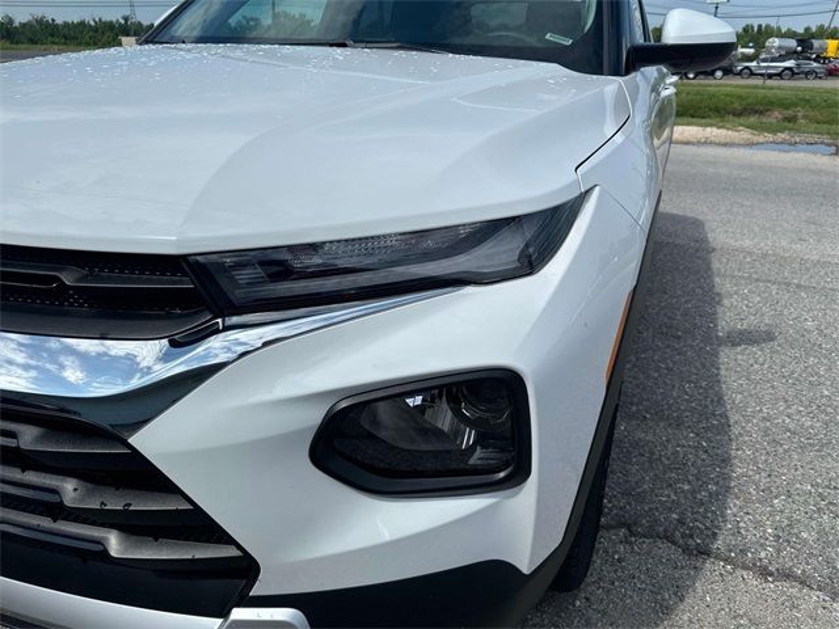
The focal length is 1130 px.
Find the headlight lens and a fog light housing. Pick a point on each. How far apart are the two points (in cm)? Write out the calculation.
Headlight lens: pixel (383, 264), depth ≈ 136.4 cm
Fog light housing: pixel (431, 437), depth ≈ 136.3 cm
Offset across the image ≈ 21.7 cm
Depth offset = 136.4 - 136.3 = 0.1 cm
Total distance = sqrt(offset across the image^2 + depth offset^2) = sqrt(21.7^2 + 0.1^2) = 21.7 cm
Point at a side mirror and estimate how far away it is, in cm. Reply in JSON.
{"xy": [686, 43], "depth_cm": 211.0}
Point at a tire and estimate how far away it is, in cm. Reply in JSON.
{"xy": [586, 526], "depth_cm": 165.3}
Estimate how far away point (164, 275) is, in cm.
134.7
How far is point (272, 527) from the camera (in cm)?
132.0
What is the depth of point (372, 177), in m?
1.394
